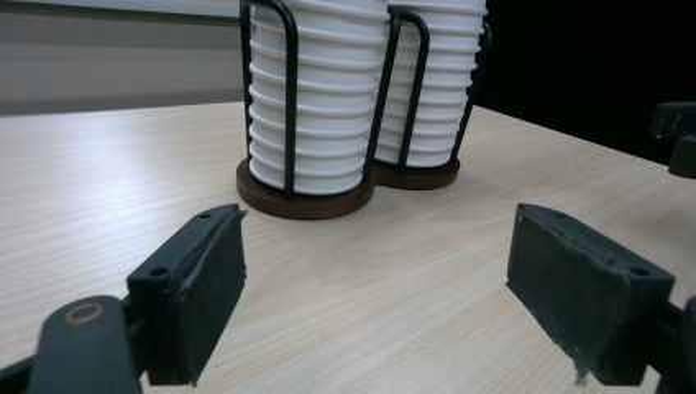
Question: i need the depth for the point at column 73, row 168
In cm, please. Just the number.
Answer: 26

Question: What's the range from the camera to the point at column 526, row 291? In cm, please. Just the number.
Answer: 9

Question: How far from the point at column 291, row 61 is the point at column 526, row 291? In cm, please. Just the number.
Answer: 16

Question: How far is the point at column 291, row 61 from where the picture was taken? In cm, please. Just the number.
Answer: 20

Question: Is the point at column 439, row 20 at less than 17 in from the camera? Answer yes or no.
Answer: Yes.

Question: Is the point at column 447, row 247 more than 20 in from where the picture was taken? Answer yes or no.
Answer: No.

